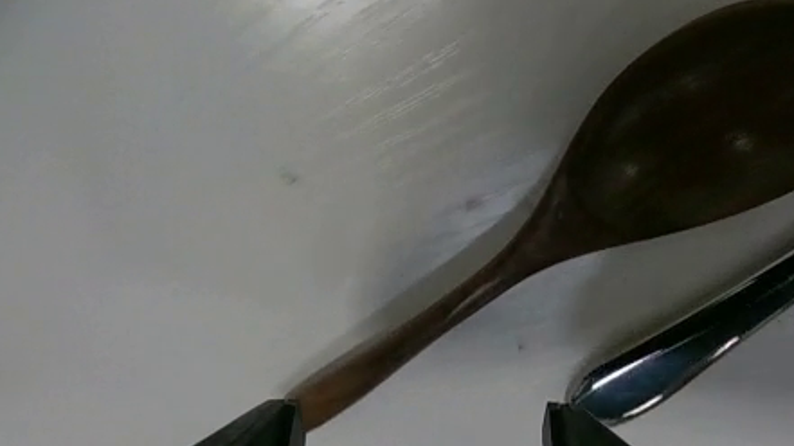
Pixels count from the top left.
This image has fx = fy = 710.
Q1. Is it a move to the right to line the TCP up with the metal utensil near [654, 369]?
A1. yes

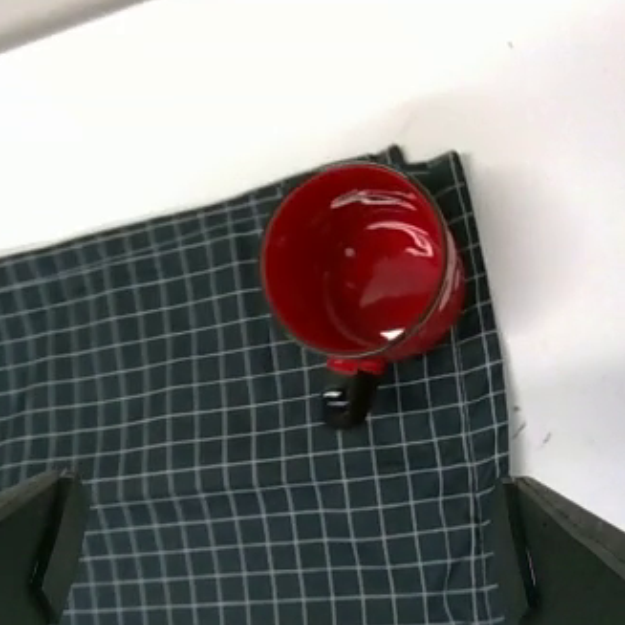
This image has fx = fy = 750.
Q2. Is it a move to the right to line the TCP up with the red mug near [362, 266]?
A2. yes

